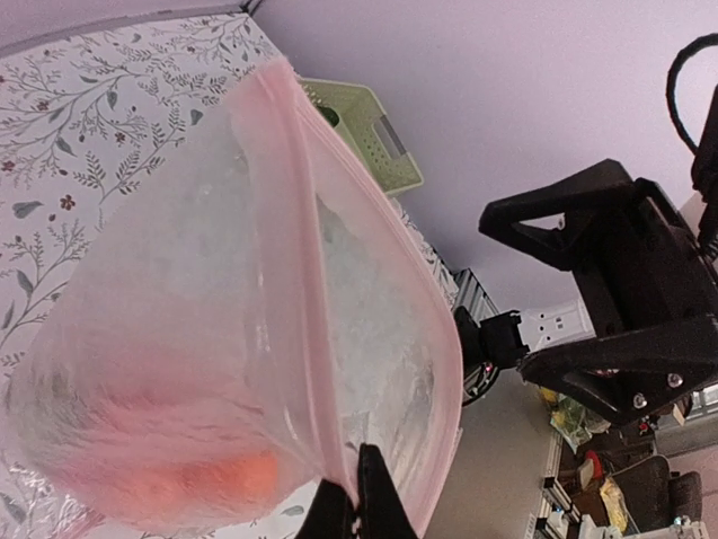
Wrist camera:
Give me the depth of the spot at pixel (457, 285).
76.0 cm.
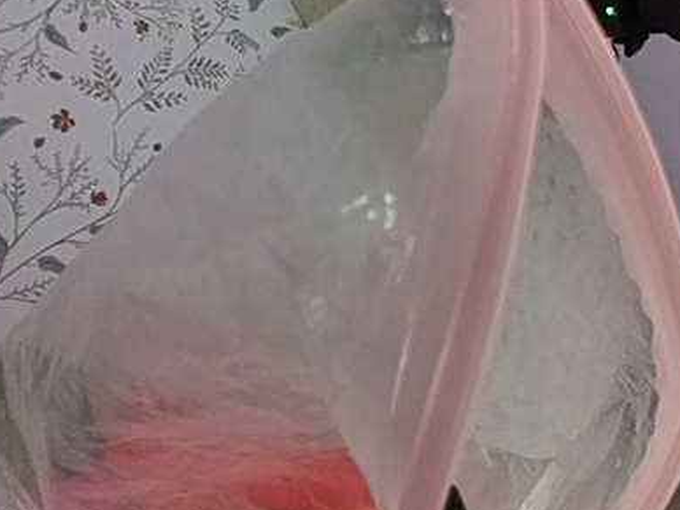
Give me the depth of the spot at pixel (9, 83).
35.2 cm.
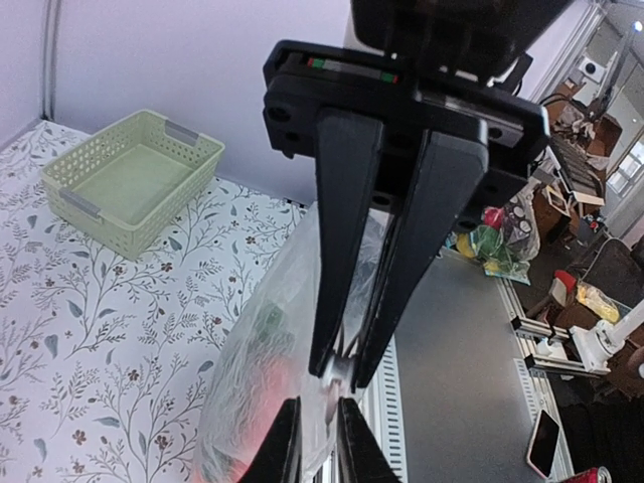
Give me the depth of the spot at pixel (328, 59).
10.3 cm.
